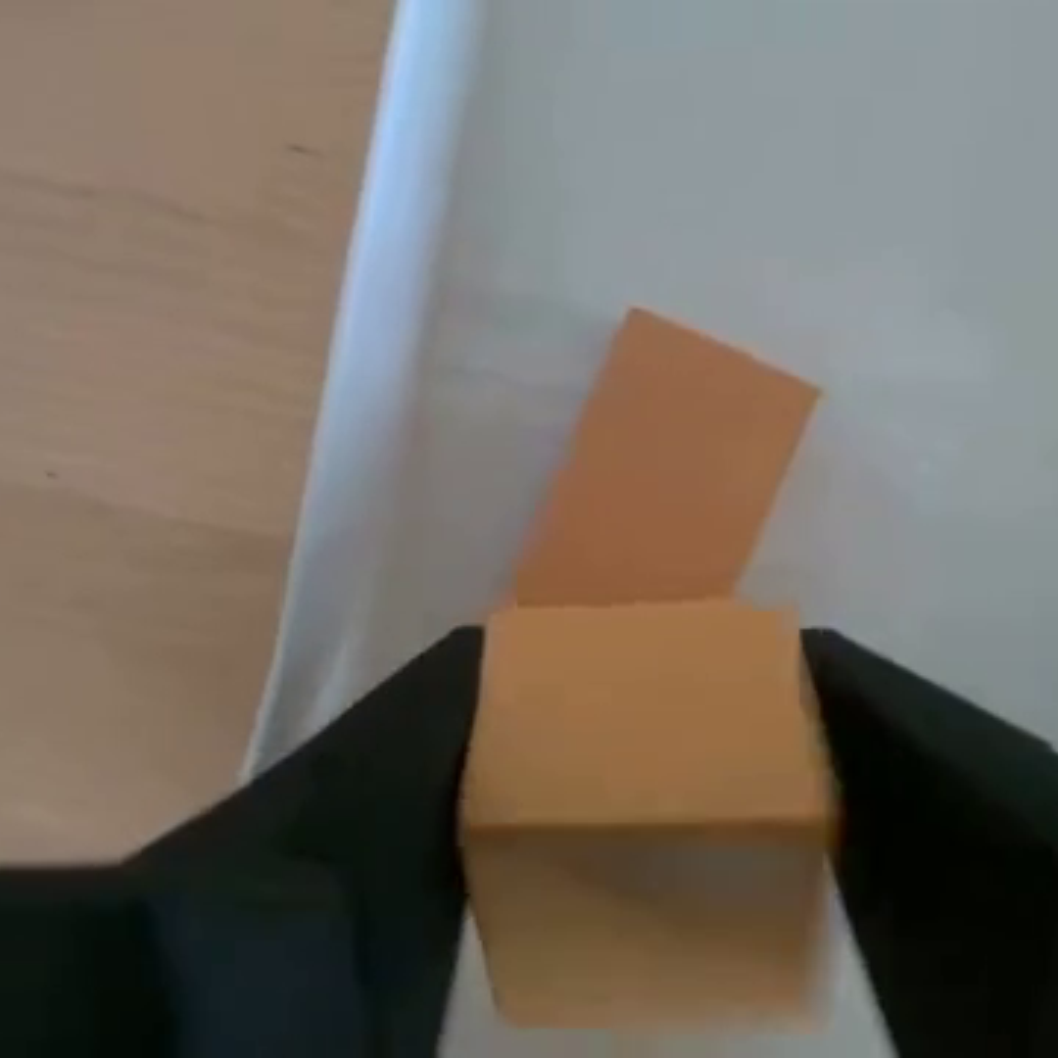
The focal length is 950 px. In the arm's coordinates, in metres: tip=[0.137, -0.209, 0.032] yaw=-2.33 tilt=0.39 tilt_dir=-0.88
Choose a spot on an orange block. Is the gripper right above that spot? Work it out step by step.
Orange block: at (650, 771)
Going straight down, the gripper lands at: (650, 688)
Gap right in the image ~ -0.005 m
Gap up in the image ~ -0.002 m
Image right, in the arm's axes = (cos(yaw), sin(yaw)) = (cos(-2.33), sin(-2.33)) = (-0.688, -0.725)
Image up, in the arm's axes = (-sin(yaw), cos(yaw)) = (0.725, -0.688)
Move = gap right * image right + gap up * image up = -0.005 * (-0.688, -0.725) + (-0.002) * (0.725, -0.688) = (0.002, 0.005) m
Goal = tip + move = (0.137, -0.209) + (0.002, 0.005) = (0.139, -0.204) m
Length of the move = sqrt(0.002**2 + 0.005**2) = 0.005 m
Lined up (within 0.02 m)? 0.005 < 0.02, so yes
